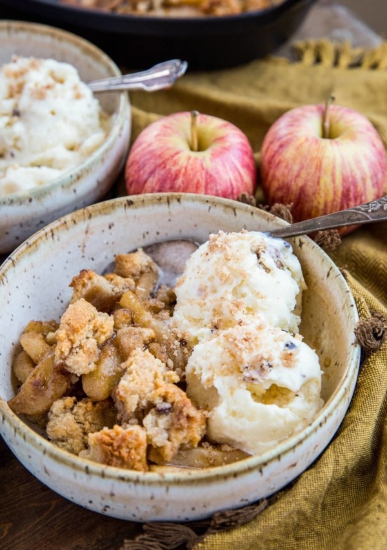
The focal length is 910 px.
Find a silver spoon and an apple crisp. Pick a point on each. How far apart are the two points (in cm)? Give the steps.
Silver spoon: pixel (143, 78), depth ≈ 57.6 cm
Apple crisp: pixel (176, 359), depth ≈ 40.9 cm
Difference in the image plane ≈ 16.3 cm
Depth difference = 57.6 − 40.9 = 16.7 cm
Total distance = √(difference in the image plane² + depth difference²) = √(16.3² + 16.7²) = 23.3 cm
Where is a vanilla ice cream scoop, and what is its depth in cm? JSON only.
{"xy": [254, 385], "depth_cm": 38.8}
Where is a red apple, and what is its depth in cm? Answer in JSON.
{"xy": [191, 158], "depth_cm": 49.0}
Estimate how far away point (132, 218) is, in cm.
47.4
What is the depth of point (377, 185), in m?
0.50
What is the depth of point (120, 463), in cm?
36.5
